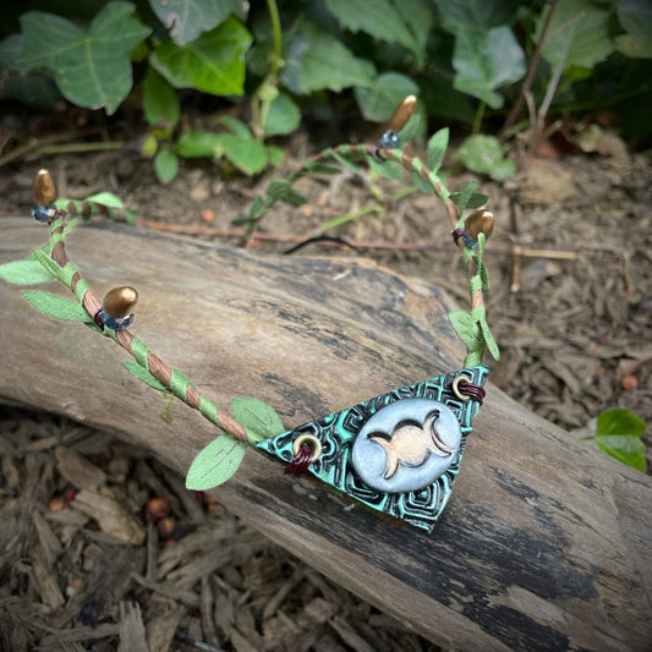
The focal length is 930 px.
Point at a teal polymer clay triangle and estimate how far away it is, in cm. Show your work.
Position in the image: (395, 447)
Edges: (280, 459), (471, 425)
Size in the image = √((471 − 280)² + (459 − 425)²) = 194 px
True size ≈ 4.7 cm
Distance = focal length × true size / size in the image = 930 × 4.7 / 194 = 22.5 cm
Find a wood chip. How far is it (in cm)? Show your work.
Position in the image: (110, 515)
Edges: (77, 493), (143, 540)
Size in the image = √((143 − 77)² + (540 − 493)²) = 81 px
True size ≈ 2.6 cm
Distance = focal length × true size / size in the image = 930 × 2.6 / 81 = 29.9 cm
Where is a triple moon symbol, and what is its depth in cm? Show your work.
Position in the image: (406, 445)
Edges: (357, 472), (456, 417)
Size in the image = √((456 − 357)² + (472 − 417)²) = 113 px
True size ≈ 2.8 cm
Distance = focal length × true size / size in the image = 930 × 2.8 / 113 = 23.0 cm
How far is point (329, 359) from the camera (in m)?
0.261
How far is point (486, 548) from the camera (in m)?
0.231
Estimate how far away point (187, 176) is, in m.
0.411
